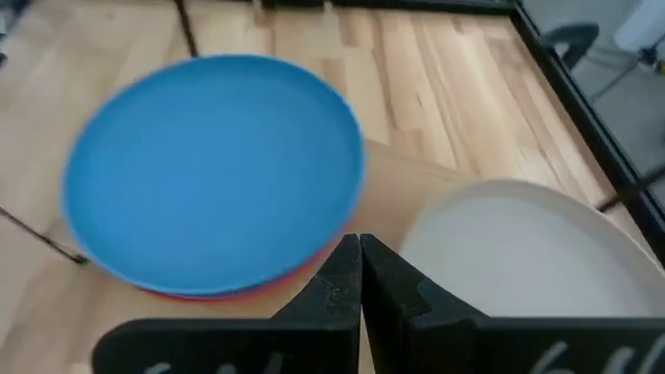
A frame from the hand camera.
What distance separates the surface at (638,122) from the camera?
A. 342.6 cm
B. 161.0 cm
B
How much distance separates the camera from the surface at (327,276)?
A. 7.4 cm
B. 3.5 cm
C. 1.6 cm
A
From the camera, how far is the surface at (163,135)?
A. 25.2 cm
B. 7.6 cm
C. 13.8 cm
A
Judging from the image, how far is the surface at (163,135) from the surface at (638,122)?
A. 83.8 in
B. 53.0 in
A
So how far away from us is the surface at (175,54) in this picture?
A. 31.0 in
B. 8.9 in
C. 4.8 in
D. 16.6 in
D
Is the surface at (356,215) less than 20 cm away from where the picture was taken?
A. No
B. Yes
A
